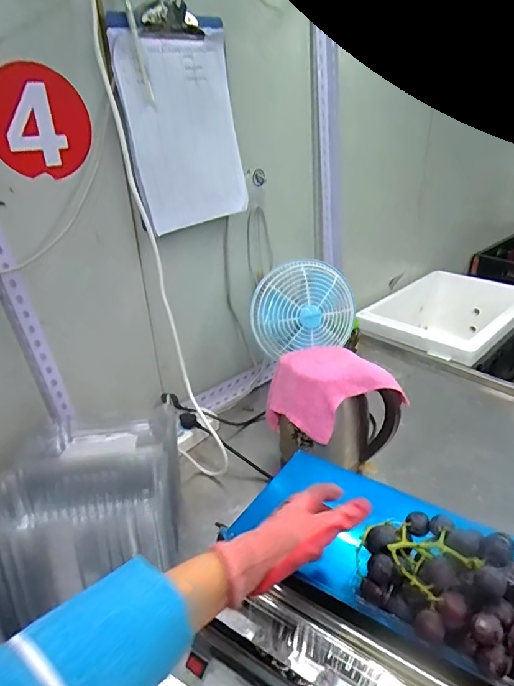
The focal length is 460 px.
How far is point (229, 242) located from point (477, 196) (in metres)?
1.31

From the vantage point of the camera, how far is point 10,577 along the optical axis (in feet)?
1.69

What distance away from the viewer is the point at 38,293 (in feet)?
2.26

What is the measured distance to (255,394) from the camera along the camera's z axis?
1018mm

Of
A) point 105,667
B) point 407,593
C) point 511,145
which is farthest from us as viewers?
point 511,145

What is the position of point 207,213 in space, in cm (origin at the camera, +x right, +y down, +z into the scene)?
(-8.9, -23.3, 84.6)

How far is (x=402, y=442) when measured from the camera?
0.88m

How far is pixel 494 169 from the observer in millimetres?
1840

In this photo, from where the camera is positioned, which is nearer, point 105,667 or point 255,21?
point 105,667

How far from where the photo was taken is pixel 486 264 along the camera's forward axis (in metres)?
1.89

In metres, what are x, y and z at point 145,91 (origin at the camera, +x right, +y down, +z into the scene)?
(-0.164, -0.369, 0.704)

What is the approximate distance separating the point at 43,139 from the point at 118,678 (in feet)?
2.07

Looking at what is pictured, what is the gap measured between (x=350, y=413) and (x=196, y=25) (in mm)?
644

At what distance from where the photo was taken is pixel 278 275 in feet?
2.84

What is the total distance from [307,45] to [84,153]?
519 millimetres

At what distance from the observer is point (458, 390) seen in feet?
3.40

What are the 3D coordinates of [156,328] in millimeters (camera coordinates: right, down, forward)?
(-192, -26, 897)

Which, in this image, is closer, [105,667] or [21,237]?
[105,667]

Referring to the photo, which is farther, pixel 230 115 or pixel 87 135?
pixel 230 115

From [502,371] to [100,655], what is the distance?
56.79 inches

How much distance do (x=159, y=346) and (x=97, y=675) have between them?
672 millimetres

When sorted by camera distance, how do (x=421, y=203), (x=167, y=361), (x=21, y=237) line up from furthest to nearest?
(x=421, y=203)
(x=167, y=361)
(x=21, y=237)

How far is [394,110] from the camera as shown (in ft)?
4.15
